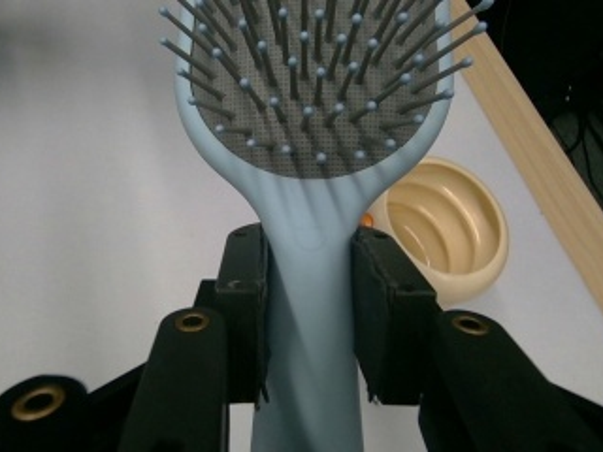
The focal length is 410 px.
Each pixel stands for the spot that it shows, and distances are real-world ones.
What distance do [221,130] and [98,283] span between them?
0.255 m

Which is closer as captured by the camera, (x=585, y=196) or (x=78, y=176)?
(x=78, y=176)

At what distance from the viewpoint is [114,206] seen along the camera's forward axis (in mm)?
318

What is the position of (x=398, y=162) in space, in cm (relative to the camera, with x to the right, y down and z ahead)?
(2.1, -1.4, 9.1)

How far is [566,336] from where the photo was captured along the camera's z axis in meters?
0.368

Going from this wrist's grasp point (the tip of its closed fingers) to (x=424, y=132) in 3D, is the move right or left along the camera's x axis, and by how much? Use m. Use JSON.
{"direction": "right", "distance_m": 0.028}

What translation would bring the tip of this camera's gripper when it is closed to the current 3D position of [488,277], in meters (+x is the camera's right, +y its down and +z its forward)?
(0.114, 0.025, 0.145)

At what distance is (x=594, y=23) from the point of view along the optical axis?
1.159 metres

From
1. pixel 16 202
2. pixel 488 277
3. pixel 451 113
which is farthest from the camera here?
pixel 451 113

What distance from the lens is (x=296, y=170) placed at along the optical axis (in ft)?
0.283

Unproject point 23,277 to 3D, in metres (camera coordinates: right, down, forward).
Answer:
(-0.202, 0.038, 0.281)

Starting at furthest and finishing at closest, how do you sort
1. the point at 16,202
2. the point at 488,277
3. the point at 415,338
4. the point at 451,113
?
1. the point at 451,113
2. the point at 16,202
3. the point at 488,277
4. the point at 415,338

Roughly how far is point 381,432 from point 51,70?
41.1 centimetres

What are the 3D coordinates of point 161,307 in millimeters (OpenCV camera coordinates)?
(-104, 61, 296)

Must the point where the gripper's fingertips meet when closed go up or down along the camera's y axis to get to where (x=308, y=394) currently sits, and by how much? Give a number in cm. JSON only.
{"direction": "down", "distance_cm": 2.7}

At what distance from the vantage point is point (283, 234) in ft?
0.283

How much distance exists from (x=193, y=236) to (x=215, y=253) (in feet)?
0.076

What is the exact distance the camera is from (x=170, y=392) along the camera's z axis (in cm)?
5.1

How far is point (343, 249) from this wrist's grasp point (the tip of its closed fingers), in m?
0.026

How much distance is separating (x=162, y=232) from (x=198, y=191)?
47 millimetres

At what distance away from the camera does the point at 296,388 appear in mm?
82

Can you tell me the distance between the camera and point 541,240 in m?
0.404

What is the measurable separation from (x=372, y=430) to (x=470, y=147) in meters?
0.289

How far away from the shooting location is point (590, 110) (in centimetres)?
155.2

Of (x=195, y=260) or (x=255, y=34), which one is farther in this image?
(x=195, y=260)

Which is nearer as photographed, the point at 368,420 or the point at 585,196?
the point at 368,420

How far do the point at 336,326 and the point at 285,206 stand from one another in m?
0.027
